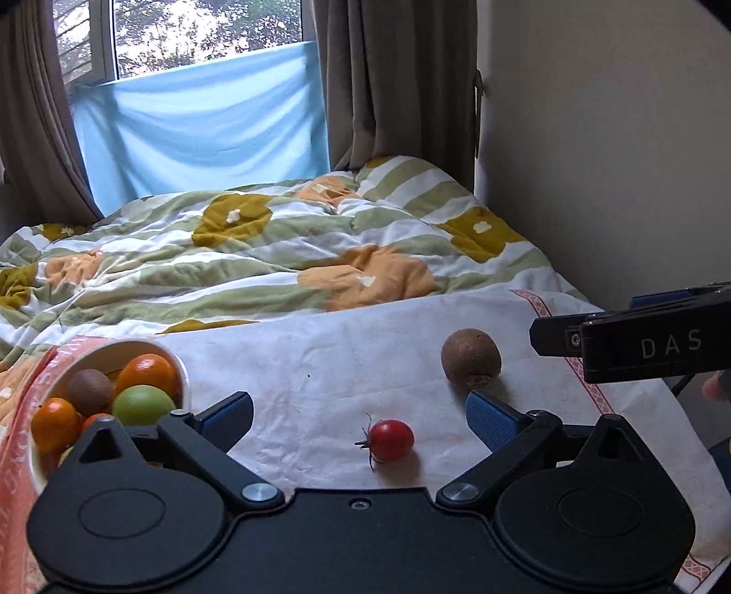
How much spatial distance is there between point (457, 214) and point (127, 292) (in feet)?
3.040

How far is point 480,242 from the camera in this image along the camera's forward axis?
816 mm

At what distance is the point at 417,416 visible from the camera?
0.897 feet

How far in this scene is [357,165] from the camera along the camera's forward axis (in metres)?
1.208

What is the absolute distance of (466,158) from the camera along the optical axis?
4.167 ft

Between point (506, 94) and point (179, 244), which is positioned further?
point (506, 94)

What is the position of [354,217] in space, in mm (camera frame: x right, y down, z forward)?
(-17, -260, 865)

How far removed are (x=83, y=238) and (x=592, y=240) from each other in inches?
68.53

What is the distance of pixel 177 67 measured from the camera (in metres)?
0.978

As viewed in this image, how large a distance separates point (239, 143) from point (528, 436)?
1.533 metres

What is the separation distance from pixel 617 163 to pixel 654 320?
0.866 meters

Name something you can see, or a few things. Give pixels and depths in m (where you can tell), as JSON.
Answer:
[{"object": "red cherry tomato", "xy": [389, 440], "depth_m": 0.234}, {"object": "white bowl", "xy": [183, 366]}]

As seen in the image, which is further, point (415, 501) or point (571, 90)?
point (571, 90)

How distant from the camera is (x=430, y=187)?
0.999 metres

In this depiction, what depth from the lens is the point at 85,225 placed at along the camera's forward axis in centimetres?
113.6

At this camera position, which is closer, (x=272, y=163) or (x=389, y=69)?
(x=389, y=69)

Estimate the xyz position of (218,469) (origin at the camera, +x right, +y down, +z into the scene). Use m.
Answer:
(-0.033, 0.035, 0.069)

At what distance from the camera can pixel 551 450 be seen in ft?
0.278
